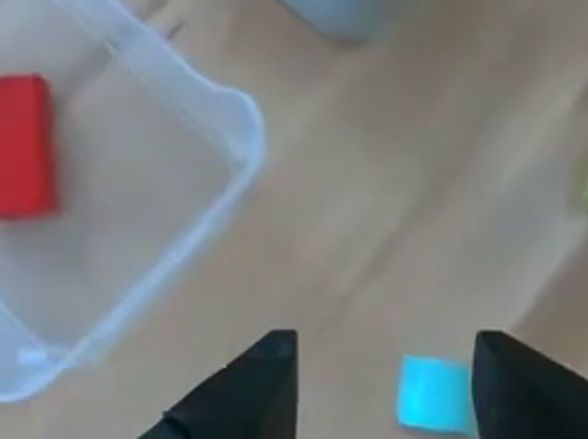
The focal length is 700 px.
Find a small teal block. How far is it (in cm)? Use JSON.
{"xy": [436, 397], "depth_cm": 30.2}
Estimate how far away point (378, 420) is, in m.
0.31
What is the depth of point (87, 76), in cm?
32.6
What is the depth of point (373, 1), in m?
0.29
